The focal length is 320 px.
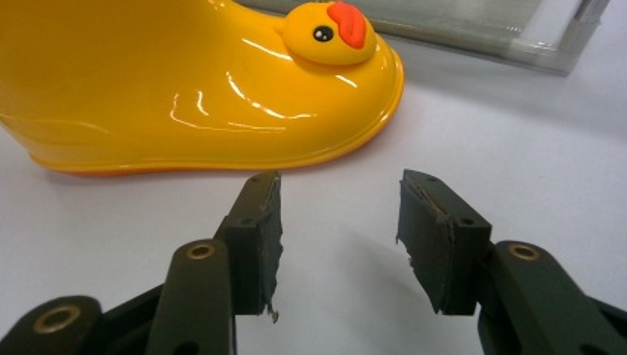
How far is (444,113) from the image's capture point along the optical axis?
0.560 feet

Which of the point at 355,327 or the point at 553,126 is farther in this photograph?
the point at 553,126

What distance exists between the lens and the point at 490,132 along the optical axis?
6.25 inches

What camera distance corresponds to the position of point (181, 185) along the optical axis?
0.17 meters

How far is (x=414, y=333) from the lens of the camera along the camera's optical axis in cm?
11.1

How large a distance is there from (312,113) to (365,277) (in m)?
0.07

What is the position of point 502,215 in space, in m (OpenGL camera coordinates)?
(0.078, -0.016, -0.132)

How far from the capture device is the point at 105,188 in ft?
0.57

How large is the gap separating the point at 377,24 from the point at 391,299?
18.4cm

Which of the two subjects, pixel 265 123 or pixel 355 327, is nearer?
pixel 355 327

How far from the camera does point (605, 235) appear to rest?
12.1cm

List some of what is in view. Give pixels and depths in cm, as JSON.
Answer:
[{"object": "metal-framed rack", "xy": [516, 28], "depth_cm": 20.4}]

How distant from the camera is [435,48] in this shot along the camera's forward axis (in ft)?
0.67

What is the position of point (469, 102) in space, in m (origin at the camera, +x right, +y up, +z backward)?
(0.084, 0.040, -0.172)

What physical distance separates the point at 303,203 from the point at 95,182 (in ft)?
0.40

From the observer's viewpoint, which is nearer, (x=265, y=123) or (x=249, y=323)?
(x=249, y=323)

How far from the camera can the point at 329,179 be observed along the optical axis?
0.16 meters

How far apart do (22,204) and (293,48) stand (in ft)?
0.56
